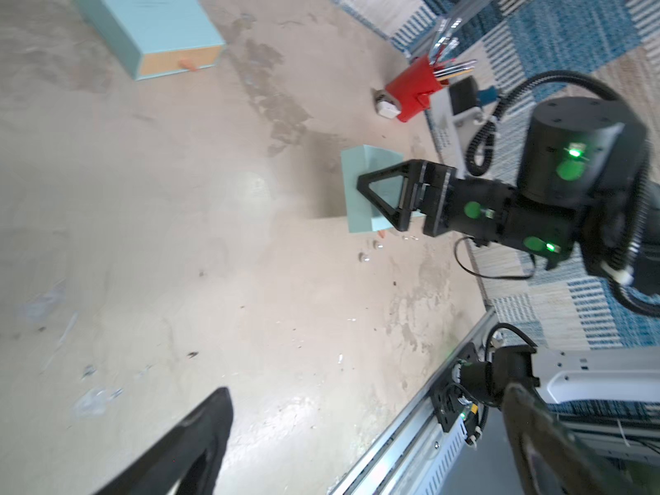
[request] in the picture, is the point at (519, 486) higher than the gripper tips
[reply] No.
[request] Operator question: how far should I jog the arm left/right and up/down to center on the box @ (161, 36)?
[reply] The offset is 7.1 inches left and 5.0 inches up.
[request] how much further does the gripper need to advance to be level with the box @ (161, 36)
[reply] 9.0 inches along the approach axis.
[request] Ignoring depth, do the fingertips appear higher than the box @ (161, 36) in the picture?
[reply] No.
